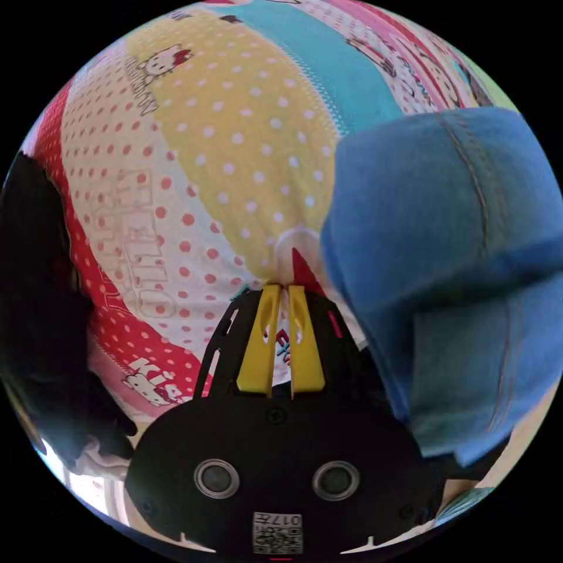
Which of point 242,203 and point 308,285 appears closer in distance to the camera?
point 242,203

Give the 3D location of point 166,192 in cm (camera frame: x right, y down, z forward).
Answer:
(-8.6, -6.9, 8.9)

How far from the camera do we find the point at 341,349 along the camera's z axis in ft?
0.247

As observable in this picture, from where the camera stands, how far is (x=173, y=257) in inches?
4.38

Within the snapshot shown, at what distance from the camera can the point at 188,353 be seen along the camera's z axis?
15.0 centimetres

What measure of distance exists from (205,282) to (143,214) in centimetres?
7.6

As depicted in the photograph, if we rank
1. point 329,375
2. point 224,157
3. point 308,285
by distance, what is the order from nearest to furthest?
point 329,375 < point 224,157 < point 308,285

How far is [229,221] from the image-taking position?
111 millimetres

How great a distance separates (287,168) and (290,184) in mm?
13

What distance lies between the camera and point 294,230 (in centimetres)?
12.4

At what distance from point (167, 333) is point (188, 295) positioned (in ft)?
0.173

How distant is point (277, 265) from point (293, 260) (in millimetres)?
14

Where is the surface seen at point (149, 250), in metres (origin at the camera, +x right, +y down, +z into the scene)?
(-0.108, -0.030, 0.104)

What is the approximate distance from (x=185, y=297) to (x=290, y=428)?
0.124 metres

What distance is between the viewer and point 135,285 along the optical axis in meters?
0.111

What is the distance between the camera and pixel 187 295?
12.4cm

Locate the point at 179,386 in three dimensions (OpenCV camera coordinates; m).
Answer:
(-0.143, 0.135, 0.174)

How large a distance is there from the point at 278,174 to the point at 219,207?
4.9 centimetres

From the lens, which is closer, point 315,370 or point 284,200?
point 315,370

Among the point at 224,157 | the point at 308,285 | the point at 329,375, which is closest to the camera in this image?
the point at 329,375

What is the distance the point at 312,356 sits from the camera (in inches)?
2.86

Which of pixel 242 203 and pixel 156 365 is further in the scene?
pixel 156 365

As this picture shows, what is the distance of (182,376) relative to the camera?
0.545ft
